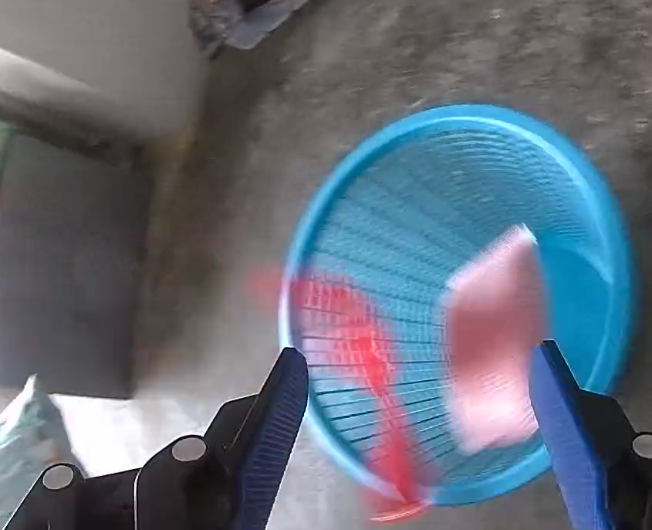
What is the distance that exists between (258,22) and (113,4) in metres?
0.402

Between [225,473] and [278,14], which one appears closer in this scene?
[225,473]

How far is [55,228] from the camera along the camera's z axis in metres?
0.991

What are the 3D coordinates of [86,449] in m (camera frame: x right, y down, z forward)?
(-0.821, 0.605, 1.356)

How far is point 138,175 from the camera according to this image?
1.153 m

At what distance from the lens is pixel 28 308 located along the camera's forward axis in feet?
3.071

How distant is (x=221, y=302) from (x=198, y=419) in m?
0.229

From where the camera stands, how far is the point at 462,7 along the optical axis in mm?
580

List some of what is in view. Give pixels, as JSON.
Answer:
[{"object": "pink pouch", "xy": [494, 341]}, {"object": "red wrapper", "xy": [374, 348]}]

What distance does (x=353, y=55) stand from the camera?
72.1 centimetres

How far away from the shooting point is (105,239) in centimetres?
108.5

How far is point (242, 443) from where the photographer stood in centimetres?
9.0

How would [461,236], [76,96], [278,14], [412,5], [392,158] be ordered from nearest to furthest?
[392,158]
[461,236]
[412,5]
[278,14]
[76,96]

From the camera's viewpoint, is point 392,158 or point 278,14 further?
point 278,14

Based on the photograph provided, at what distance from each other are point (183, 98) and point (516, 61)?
2.802 feet

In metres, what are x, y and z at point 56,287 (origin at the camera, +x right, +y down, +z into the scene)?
(-0.639, 0.060, 0.990)

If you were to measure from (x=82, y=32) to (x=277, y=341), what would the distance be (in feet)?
2.715

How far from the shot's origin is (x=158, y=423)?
0.969m
